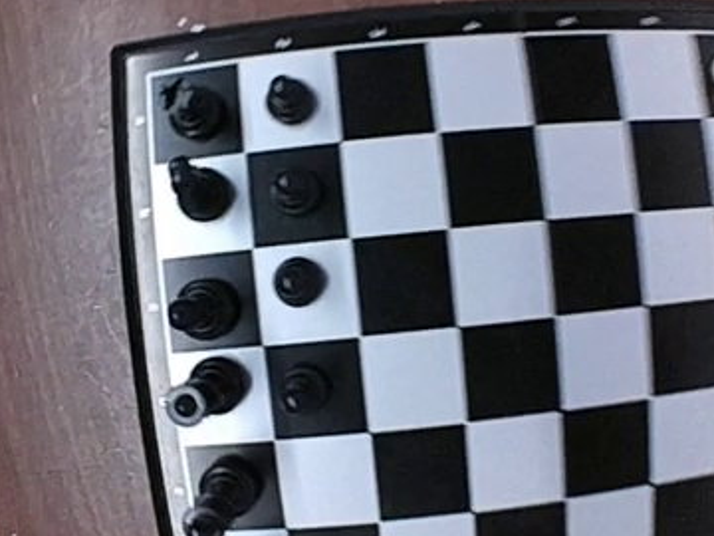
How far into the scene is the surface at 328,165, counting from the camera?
Maybe 21.6 centimeters.
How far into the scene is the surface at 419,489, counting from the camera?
Maybe 21.4 centimeters.
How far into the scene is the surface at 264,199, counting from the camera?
Maybe 21.6 centimeters.
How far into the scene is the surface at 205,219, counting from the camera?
Maybe 21.3 centimeters.
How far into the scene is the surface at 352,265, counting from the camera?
Maybe 21.5 centimeters.
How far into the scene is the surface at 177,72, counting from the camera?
Maybe 21.8 centimeters.
